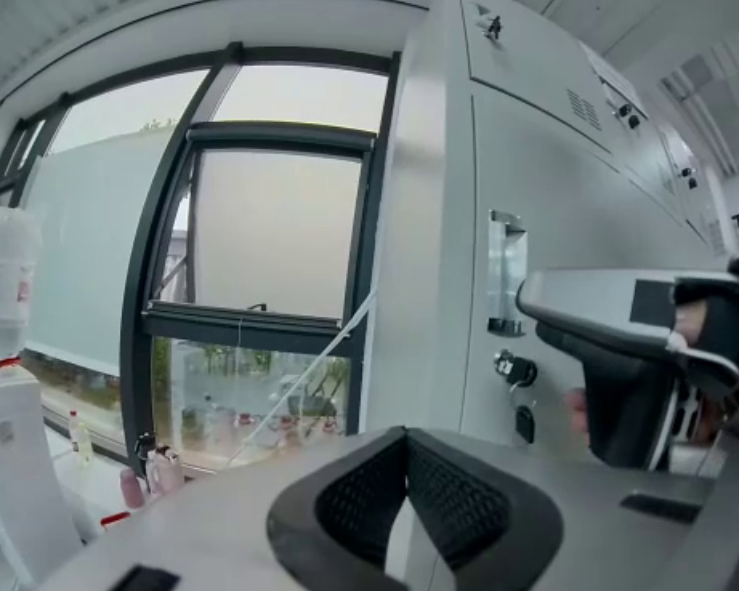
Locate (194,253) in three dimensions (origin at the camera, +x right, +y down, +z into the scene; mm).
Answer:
(-840, -203, 1054)

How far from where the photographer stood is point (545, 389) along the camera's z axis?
0.580 ft

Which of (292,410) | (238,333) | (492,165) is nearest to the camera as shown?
(492,165)

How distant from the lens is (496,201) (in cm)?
19.3

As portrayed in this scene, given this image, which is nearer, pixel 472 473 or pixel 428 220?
pixel 472 473

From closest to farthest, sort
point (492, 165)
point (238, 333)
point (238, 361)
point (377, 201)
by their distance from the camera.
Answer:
1. point (492, 165)
2. point (238, 333)
3. point (377, 201)
4. point (238, 361)

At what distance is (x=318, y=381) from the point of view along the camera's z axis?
3.823ft

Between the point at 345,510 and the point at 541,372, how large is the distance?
201mm

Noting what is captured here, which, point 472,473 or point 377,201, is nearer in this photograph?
point 472,473

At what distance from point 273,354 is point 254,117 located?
3.752ft

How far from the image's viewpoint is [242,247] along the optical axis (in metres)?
1.055

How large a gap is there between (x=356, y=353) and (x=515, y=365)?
2.331ft

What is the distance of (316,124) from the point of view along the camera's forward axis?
3.156ft

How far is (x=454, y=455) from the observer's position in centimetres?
7.3

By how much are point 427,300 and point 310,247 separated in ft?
3.058

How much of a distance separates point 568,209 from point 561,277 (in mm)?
189

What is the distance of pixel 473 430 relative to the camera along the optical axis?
0.548 feet

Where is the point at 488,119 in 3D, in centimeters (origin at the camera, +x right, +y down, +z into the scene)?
(11.8, -18.9, 20.5)

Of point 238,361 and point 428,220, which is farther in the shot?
point 238,361

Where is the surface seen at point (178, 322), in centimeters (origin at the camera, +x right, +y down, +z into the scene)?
(-73.3, 9.6, 82.0)

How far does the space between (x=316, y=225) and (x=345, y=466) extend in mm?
1068

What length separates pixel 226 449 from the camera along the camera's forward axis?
39.01 inches

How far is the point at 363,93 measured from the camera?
40.62 inches
